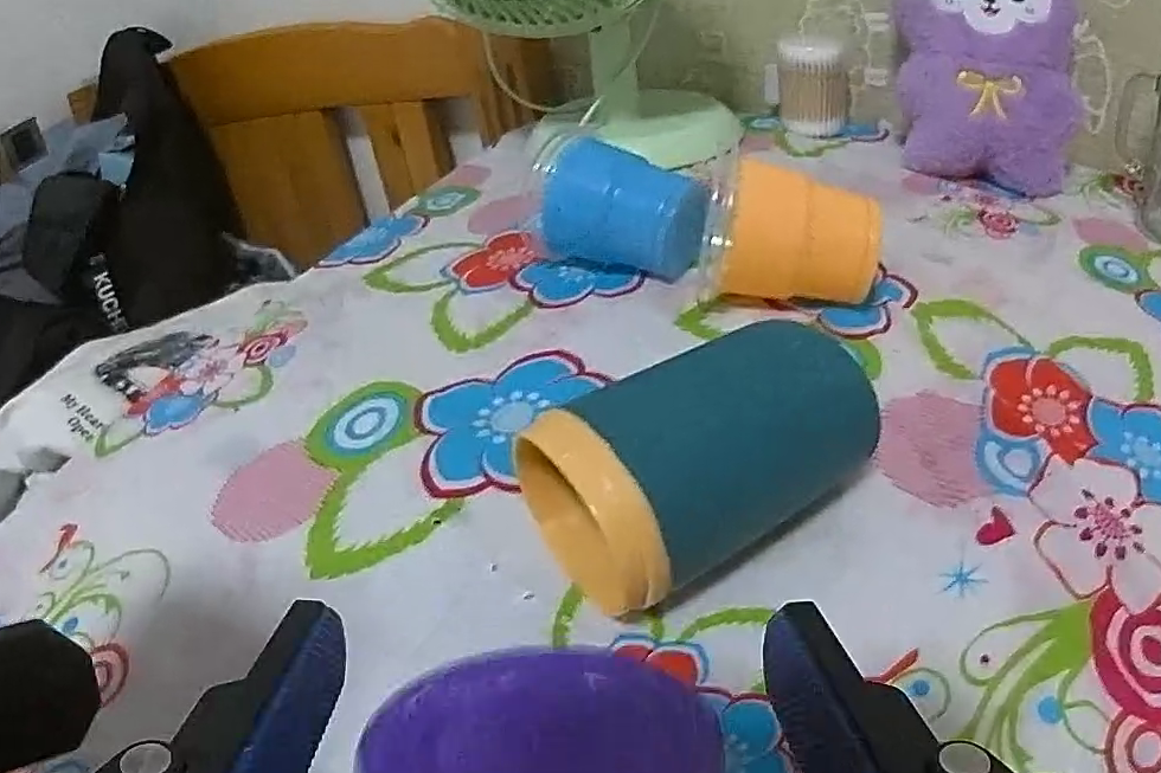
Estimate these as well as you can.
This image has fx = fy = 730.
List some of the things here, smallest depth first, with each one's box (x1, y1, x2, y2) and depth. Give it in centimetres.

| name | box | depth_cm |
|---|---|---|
| teal cylindrical container | [514, 321, 880, 614] | 19.2 |
| orange cup | [704, 156, 883, 304] | 30.2 |
| blue cup | [533, 134, 710, 282] | 35.3 |
| cotton swab container | [777, 36, 851, 137] | 49.7 |
| wooden chair | [166, 18, 552, 266] | 82.0 |
| black bag | [58, 28, 244, 329] | 84.7 |

